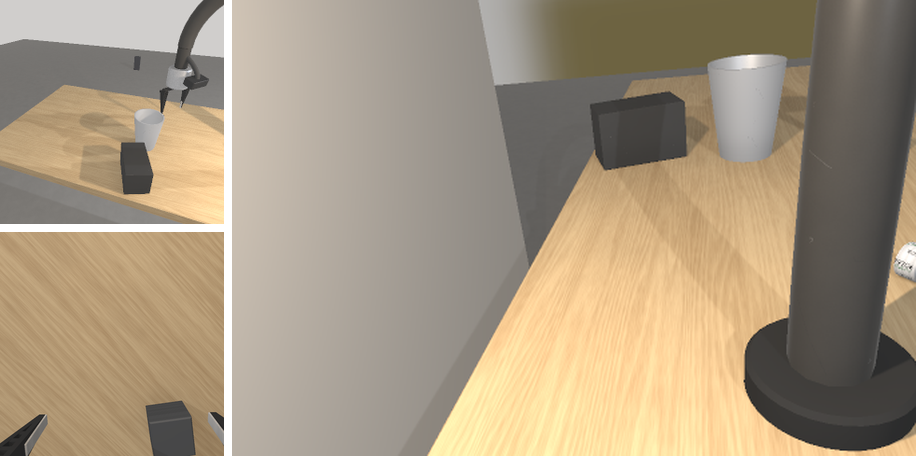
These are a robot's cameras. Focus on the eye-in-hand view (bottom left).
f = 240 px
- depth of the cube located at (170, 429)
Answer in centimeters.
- 15.6 cm
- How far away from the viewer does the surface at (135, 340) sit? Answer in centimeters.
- 17.6 cm
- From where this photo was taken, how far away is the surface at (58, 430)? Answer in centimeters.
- 19.1 cm
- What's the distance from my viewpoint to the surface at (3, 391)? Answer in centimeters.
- 18.8 cm
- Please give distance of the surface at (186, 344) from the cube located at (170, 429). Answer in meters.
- 0.062 m
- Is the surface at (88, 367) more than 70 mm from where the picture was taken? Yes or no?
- Yes
